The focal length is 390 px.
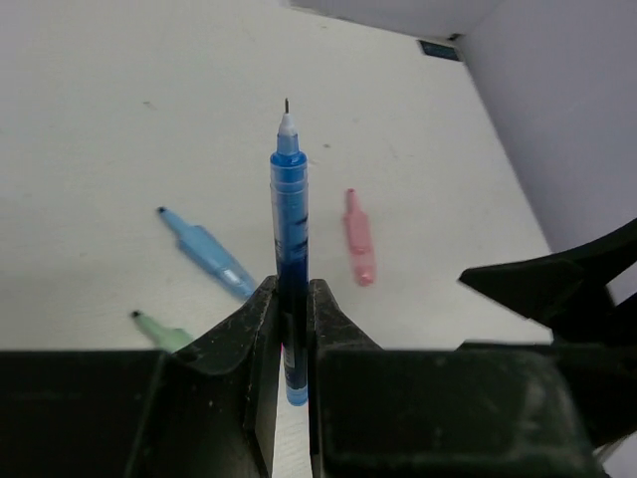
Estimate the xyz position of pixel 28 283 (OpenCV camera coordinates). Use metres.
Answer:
(-0.211, 0.030, 0.288)

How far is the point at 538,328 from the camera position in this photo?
565mm

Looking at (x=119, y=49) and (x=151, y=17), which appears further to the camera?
(x=151, y=17)

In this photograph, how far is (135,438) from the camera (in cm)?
3.2

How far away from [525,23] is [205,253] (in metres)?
0.704

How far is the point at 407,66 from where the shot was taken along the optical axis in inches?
24.87

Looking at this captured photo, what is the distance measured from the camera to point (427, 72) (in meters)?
0.655

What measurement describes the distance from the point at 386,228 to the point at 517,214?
0.955 ft

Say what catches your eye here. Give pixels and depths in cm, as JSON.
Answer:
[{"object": "thin blue pen", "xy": [290, 224], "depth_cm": 10.8}, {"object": "table", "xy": [119, 119], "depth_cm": 36.6}]

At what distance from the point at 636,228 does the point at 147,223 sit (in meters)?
0.364

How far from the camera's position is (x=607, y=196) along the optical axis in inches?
24.56

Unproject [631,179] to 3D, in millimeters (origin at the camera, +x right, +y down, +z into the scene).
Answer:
(495, -97, 597)

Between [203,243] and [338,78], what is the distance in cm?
32.5

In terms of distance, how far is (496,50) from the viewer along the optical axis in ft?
2.402

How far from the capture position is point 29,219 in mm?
302

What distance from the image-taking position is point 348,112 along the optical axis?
1.723 feet

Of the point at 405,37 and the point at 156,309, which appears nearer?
the point at 156,309
